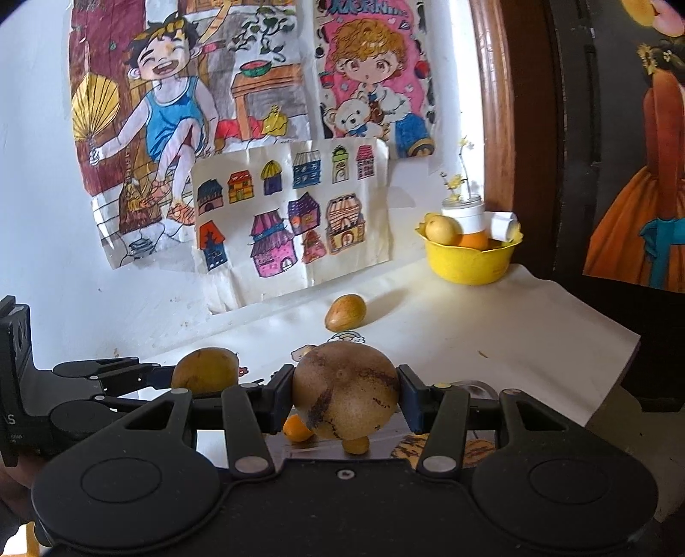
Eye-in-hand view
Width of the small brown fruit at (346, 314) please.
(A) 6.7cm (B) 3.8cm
(A)
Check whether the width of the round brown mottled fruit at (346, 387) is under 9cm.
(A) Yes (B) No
(A)
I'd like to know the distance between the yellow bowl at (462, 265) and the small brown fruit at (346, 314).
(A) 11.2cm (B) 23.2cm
(B)
